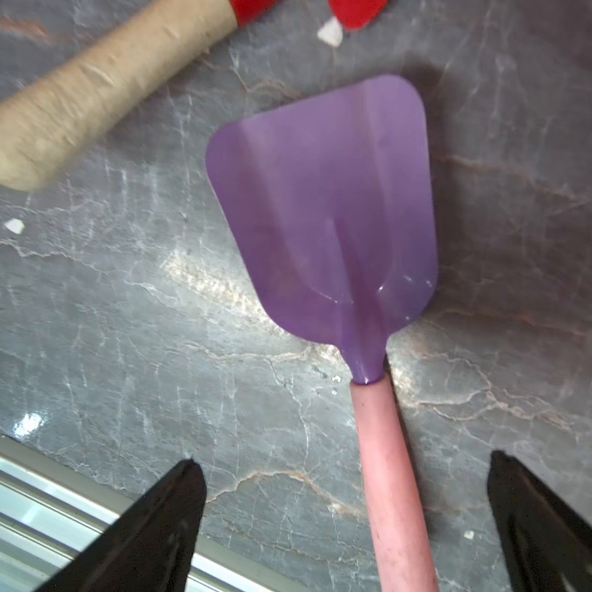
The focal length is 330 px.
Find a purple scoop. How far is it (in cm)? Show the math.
Pixel: (326, 215)
Edge pixels: (302, 100), (385, 353)
Size in pixels = sqrt((385 - 302)^2 + (353 - 100)^2) = 266 px
Real size ≈ 9.3 cm
Depth = focal length * real size / size in pixels = 330 * 9.3 / 266 = 11.5 cm
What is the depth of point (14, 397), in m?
0.174
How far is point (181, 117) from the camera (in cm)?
13.1
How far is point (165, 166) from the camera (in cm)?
13.6
